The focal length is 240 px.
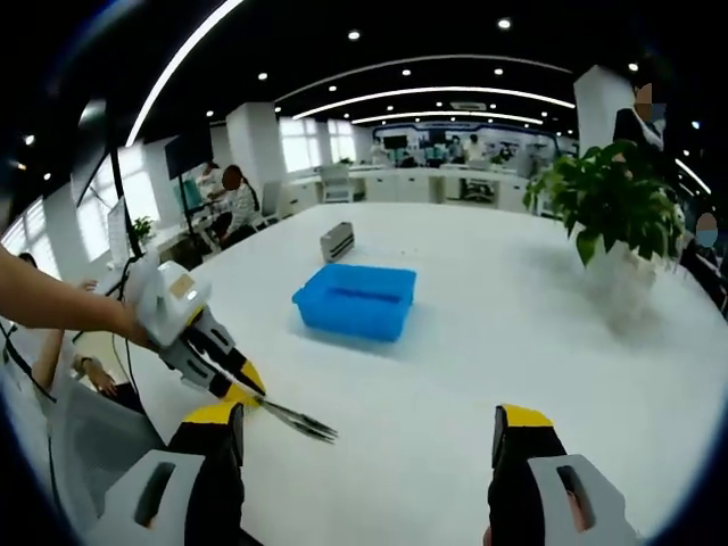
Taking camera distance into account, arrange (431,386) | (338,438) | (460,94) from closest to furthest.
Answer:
(338,438), (431,386), (460,94)

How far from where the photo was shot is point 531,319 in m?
0.325

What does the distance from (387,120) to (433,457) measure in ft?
21.821

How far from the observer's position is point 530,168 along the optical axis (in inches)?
89.31

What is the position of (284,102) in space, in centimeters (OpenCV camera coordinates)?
(-179.9, -415.2, 383.5)

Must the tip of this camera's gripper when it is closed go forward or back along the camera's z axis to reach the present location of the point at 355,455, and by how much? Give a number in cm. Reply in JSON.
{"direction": "forward", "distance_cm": 7.0}

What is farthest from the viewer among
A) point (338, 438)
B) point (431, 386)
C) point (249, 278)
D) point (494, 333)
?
point (249, 278)

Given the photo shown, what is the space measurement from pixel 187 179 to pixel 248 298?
5.600 feet

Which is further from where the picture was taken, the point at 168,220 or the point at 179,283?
the point at 168,220

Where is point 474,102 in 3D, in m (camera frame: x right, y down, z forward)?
(2.459, -4.317, 3.796)

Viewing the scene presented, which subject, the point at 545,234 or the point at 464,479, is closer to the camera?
the point at 464,479

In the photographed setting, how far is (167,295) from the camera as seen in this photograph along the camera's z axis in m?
0.150

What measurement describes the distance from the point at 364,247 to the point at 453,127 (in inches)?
227.47

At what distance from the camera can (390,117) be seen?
193.30 inches

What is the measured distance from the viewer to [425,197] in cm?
251.3

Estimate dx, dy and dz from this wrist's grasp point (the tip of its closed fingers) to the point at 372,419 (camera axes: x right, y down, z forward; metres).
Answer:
(0.002, 0.073, 0.106)

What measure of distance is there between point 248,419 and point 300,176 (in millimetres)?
5677

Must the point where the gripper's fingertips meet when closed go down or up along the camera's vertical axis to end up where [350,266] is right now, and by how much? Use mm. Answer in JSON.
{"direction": "up", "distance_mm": 106}

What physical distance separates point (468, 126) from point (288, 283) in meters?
6.016

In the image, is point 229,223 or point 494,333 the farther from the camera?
point 229,223

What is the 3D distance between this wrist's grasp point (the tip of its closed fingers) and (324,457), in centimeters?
13.2

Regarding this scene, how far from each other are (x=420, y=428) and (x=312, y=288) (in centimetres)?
27.7

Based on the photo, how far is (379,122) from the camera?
5.130m

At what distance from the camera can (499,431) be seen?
0.079 m

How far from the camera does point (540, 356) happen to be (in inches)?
10.21

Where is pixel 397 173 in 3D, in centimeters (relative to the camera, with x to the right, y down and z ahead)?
(35.3, -137.3, 253.0)

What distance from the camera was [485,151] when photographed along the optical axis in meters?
4.295
